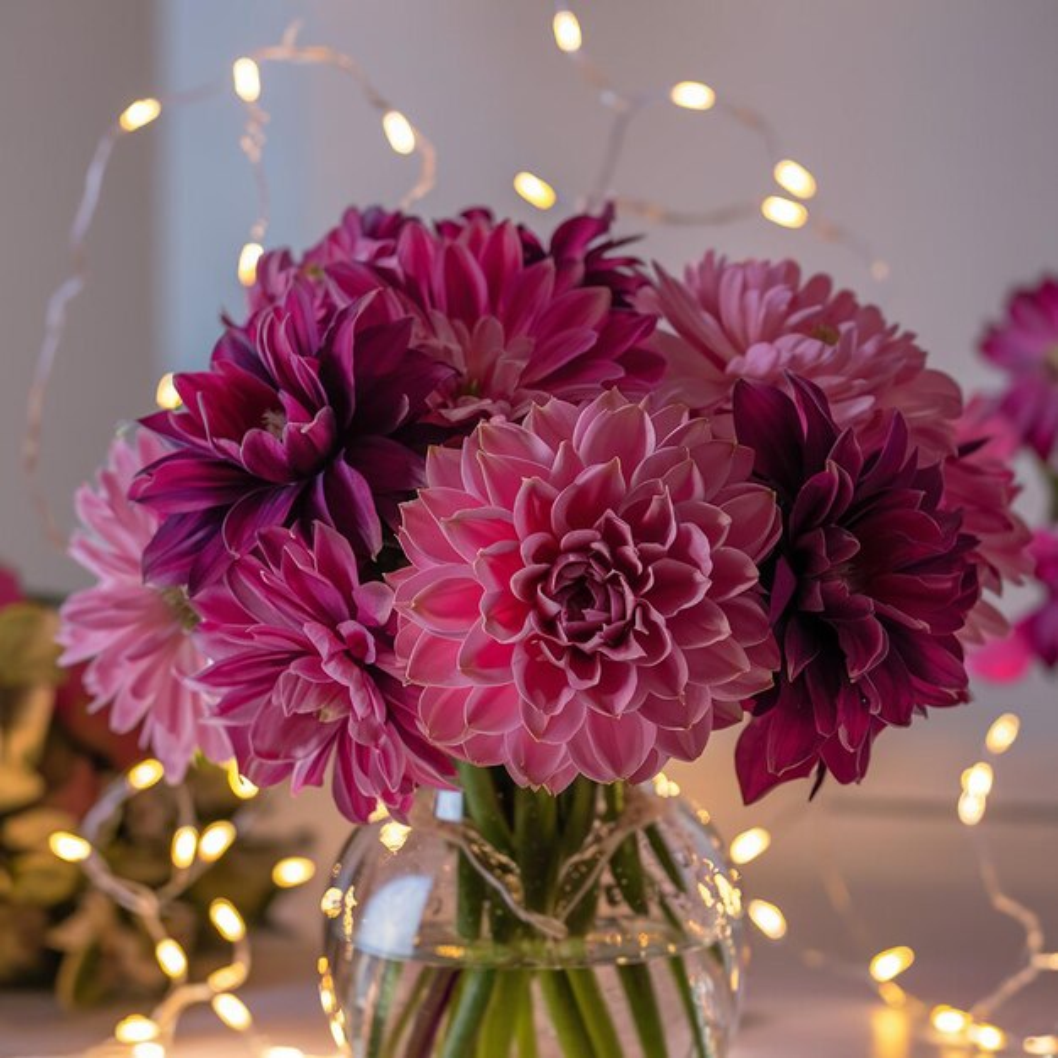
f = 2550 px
(1) Could you tell me the width of the pale pink dahlia at pixel 587,592 (inches)? No need to be exact.
Solution: Roughly 4 inches.
(2) Could you tell me the width of the flower bouquet (inches)? No need to be exact.
Solution: Roughly 10 inches.
(3) real length of the pink dahlia at pixel 849,588 (inches)? No need to be exact.
Solution: Roughly 4 inches.
(4) what is distance of the pink dahlia at pixel 849,588 to the camera
(Unit: inches) No need to be exact.
Solution: Roughly 27 inches.
(5) Length of the round glass vase at pixel 534,928 (inches)? No need to be exact.
Solution: Roughly 5 inches.
